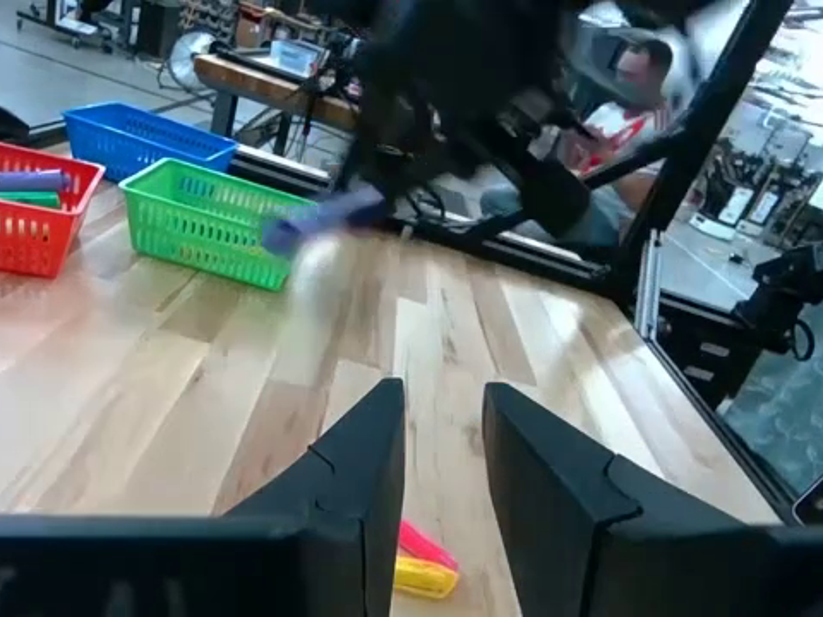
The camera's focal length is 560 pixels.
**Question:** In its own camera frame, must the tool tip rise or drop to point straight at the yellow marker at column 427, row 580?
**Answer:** down

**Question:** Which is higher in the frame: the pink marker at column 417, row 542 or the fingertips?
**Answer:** the fingertips

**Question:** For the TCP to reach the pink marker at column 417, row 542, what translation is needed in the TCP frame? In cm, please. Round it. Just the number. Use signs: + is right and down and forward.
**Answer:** 0, 15, 13

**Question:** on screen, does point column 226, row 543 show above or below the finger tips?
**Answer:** below

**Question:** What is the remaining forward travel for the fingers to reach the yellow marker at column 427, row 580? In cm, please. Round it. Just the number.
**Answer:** 11

